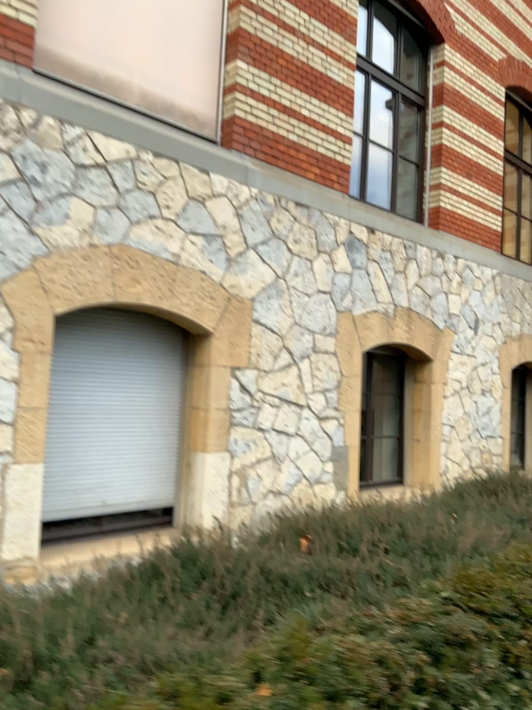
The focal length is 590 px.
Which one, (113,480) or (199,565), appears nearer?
(199,565)

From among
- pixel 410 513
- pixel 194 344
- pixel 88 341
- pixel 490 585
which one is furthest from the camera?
pixel 194 344

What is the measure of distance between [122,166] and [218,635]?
319 cm

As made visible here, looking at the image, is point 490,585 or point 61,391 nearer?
point 490,585

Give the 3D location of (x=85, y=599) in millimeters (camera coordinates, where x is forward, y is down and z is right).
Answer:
(2555, 1085, -772)

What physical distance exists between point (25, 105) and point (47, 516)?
9.07 ft

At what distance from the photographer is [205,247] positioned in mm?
4781

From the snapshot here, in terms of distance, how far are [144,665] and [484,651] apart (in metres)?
1.29

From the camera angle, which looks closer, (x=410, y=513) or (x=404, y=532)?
(x=404, y=532)

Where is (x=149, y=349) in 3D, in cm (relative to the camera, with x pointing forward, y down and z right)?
(484, 2, -94)

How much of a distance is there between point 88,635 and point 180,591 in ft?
2.09

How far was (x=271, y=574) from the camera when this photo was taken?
299cm

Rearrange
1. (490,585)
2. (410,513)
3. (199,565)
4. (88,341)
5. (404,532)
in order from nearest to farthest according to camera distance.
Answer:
(490,585), (199,565), (404,532), (410,513), (88,341)

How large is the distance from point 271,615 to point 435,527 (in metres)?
1.54

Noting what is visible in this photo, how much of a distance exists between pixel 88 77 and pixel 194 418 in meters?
2.71

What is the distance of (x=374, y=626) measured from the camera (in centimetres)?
143

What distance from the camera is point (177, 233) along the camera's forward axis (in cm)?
459

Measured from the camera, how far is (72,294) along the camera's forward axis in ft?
13.1

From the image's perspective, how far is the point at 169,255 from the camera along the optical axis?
14.9ft

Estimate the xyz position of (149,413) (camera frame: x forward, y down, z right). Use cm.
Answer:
(484, 54, -94)

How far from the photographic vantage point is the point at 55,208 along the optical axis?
3.90 m

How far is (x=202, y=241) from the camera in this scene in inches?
187

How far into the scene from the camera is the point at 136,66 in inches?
182
